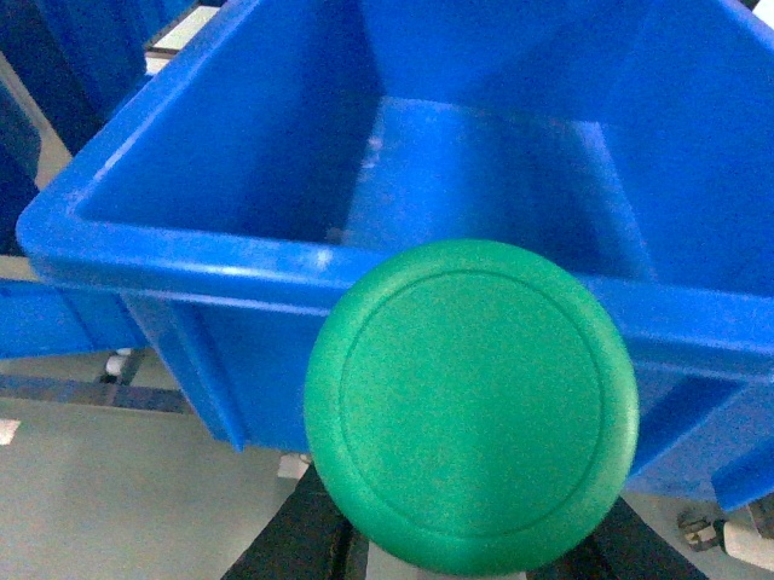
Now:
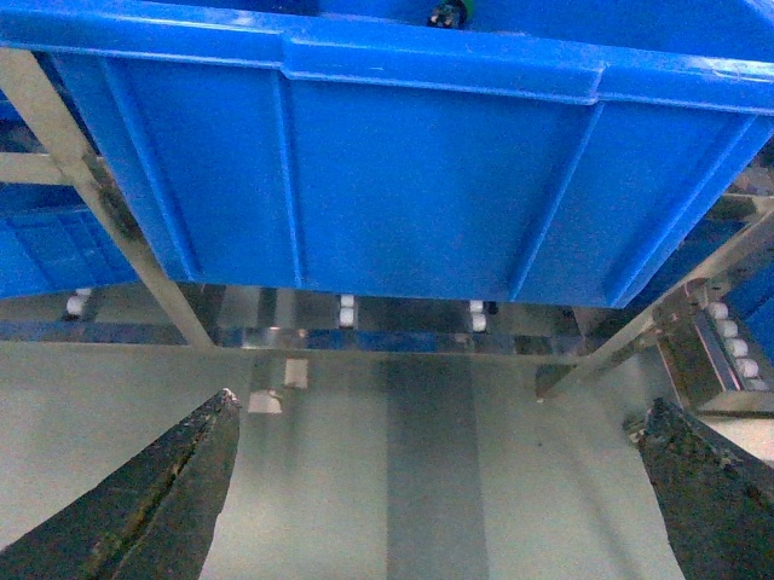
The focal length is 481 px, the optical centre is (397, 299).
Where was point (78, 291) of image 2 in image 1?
[118, 351]
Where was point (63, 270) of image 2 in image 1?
[105, 331]
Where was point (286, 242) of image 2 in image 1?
hidden
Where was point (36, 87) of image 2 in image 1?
hidden
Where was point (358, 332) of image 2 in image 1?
hidden
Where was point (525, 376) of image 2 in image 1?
hidden
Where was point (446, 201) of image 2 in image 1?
hidden
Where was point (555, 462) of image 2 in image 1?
hidden
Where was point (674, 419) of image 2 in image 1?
on the gripper
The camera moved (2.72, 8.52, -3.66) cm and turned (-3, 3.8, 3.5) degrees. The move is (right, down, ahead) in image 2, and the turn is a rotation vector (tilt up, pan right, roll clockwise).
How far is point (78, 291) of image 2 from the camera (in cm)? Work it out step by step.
In image 1: (118, 351)
Lens distortion: small
With the camera's turn undone = (118, 351) rotated by (3, -3.8, -3.5) degrees = (78, 346)
Disparity in y = 346 − 291 = 55 px
Pixels from centre = 346 − 299 = 47 px
Depth = (focal length × move down − pixels from centre × move ahead) ÷ disparity = (481 × 8.52 − 47 × (-3.66)) ÷ 55 = (4098.12 − (-172.02)) ÷ 55 = 4270.14 ÷ 55 = 77.6 cm
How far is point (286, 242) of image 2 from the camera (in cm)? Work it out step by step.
In image 1: hidden, so can't triangulate
Depth by eye ≈ 26.9 cm
